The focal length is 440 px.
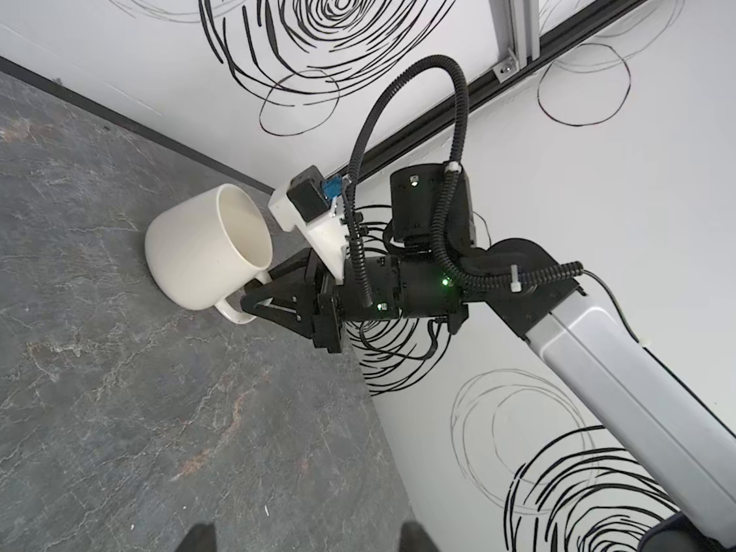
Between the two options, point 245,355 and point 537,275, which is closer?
point 537,275

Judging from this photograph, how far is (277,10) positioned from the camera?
46.2 centimetres

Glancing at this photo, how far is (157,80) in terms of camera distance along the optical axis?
45.6cm

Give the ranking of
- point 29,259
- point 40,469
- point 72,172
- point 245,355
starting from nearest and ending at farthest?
point 40,469, point 29,259, point 72,172, point 245,355

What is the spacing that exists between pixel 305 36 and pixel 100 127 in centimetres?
24.9

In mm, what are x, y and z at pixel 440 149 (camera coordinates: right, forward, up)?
(117, 778, 199)

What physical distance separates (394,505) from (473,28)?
62.9cm

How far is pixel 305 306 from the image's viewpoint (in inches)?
15.56

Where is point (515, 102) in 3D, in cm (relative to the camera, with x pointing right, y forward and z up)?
(22.6, 74.0, 25.4)

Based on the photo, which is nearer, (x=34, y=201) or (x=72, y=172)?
(x=34, y=201)

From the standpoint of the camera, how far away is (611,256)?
676mm

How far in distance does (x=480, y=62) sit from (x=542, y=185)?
0.656 feet

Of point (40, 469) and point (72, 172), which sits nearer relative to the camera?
point (40, 469)

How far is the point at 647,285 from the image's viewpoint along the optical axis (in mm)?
658

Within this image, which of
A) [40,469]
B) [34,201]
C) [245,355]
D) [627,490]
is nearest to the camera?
[40,469]

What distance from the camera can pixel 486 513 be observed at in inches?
27.49

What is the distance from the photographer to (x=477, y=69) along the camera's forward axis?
71.8cm

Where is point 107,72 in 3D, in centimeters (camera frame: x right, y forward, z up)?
(-26.5, 41.7, 19.3)

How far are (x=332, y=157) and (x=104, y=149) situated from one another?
422 mm

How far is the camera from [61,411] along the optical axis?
0.837 feet

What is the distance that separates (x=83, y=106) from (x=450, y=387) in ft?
2.04

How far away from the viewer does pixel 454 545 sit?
27.92 inches

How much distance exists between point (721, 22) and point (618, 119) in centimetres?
15.4
